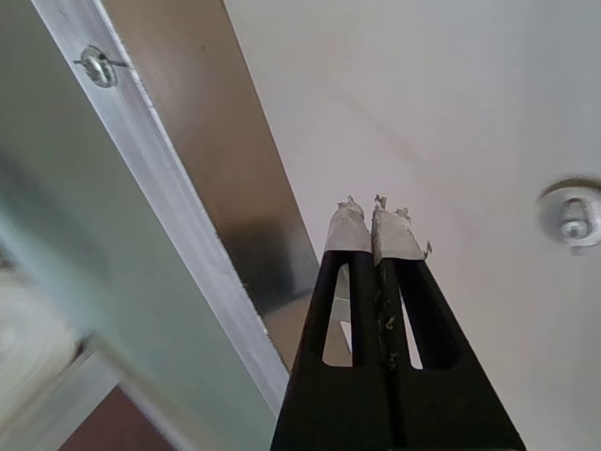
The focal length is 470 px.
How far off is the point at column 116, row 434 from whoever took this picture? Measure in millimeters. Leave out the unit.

764

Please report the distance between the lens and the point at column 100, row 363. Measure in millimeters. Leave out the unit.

726

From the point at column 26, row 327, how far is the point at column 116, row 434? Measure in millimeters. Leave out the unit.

234

